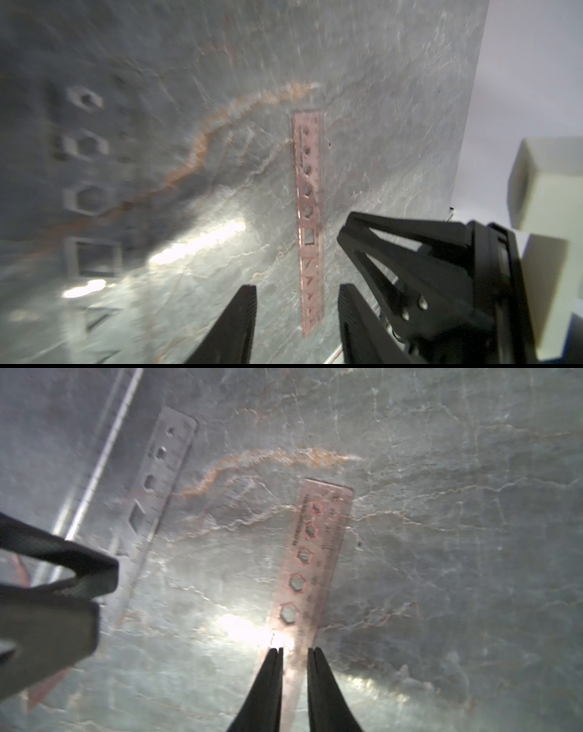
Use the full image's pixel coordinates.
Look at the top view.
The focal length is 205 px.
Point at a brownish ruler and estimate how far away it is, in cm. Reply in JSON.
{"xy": [309, 202], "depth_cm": 17.6}
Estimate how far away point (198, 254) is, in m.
0.121
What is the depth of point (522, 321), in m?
0.091
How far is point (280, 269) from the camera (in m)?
0.168
